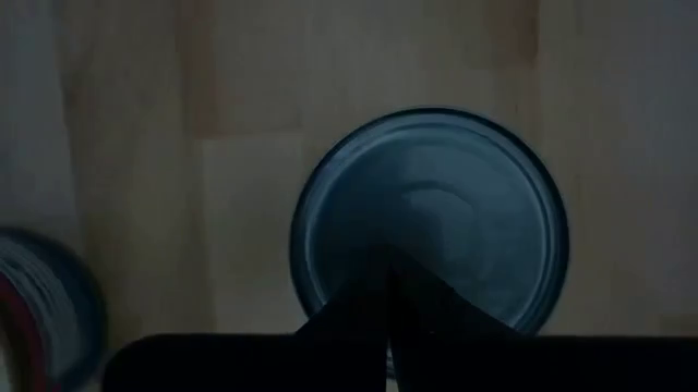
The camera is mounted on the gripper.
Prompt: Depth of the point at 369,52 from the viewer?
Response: About 131 mm from the camera.

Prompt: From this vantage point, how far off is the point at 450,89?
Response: Maybe 131 mm.

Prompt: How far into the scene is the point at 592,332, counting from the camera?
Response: About 136 mm.

